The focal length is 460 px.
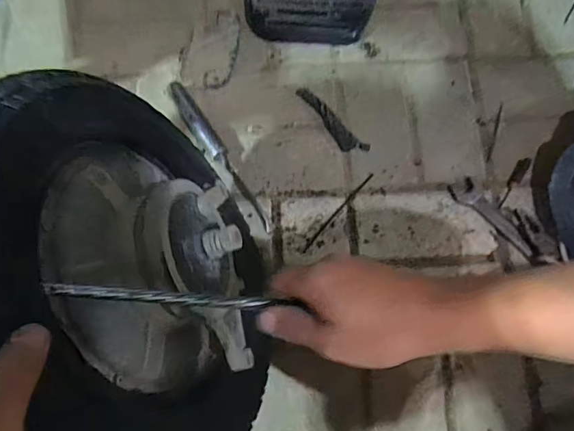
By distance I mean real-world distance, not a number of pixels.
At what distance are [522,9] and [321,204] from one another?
1.437ft

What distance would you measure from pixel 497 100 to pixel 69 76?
54.4 cm

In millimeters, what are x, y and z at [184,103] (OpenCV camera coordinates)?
(-141, -154, 635)

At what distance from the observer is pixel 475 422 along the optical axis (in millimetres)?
534

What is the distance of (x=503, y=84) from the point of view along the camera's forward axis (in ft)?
2.144

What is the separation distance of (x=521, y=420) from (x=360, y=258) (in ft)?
1.276

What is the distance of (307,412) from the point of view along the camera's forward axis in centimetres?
54.5

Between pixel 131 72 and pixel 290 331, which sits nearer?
pixel 290 331

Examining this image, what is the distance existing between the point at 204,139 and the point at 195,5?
0.781 ft

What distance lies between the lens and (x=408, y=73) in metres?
0.665

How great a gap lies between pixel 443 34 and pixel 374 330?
55.6 centimetres

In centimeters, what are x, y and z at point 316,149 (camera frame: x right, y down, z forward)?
(4.0, -9.1, 63.1)

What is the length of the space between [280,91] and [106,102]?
0.290 m

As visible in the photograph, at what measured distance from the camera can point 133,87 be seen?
0.663 m

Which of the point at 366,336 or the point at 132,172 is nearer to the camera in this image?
the point at 366,336

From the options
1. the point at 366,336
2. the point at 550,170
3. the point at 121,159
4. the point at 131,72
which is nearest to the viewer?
the point at 366,336

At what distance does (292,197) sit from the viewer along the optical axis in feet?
2.024

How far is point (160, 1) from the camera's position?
72.4 cm

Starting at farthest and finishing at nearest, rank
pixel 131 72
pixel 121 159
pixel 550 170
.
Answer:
pixel 131 72 → pixel 550 170 → pixel 121 159

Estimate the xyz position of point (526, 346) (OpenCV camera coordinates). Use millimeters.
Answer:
(128, 70, 241)

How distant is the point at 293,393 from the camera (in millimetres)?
549

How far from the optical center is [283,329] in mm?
306
